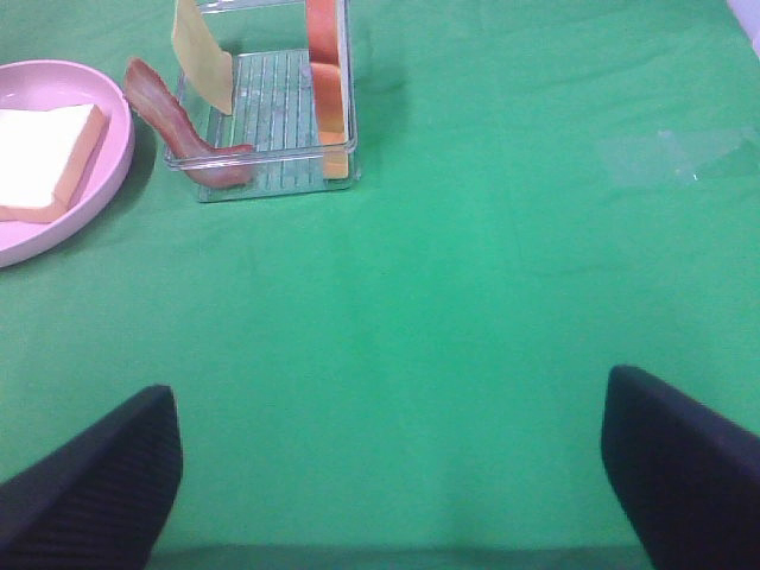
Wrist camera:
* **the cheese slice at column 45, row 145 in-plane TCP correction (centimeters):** left 24.2, up 0.2
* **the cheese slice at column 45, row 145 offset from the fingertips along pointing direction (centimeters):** 35.1
